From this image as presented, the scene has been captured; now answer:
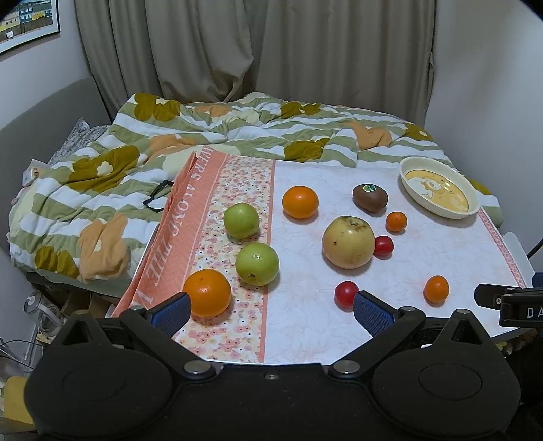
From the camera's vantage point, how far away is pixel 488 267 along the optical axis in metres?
0.323

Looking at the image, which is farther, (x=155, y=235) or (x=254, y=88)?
(x=254, y=88)

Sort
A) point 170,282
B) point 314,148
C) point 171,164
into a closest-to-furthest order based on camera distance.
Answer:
1. point 170,282
2. point 171,164
3. point 314,148

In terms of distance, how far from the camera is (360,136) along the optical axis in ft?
3.116

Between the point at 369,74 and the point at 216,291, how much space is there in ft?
5.131

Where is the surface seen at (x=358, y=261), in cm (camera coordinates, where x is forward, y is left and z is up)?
(31.3, -11.1, -3.1)

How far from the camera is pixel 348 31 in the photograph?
102.7cm

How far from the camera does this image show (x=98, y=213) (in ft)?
2.332

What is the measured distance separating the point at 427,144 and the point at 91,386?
1316 millimetres

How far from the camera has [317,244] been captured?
0.370 meters

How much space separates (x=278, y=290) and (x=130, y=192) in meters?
0.701

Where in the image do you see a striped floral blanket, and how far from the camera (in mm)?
(135, 152), 883 mm

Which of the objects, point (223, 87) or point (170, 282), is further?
point (223, 87)

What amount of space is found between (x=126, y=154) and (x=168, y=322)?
99.5 cm

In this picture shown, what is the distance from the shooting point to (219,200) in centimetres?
44.1

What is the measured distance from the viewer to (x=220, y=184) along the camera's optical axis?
0.474 m

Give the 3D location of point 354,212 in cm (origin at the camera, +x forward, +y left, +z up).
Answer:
(41.6, -14.0, 4.2)

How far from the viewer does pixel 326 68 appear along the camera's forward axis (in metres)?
1.240
